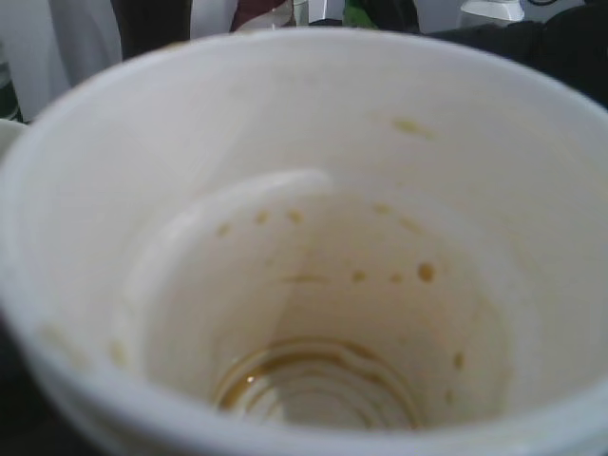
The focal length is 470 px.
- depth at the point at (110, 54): 44.2 centimetres.
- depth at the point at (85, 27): 40.9 centimetres.
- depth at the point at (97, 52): 42.8 centimetres.
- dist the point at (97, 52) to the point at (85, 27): 2.5 centimetres.
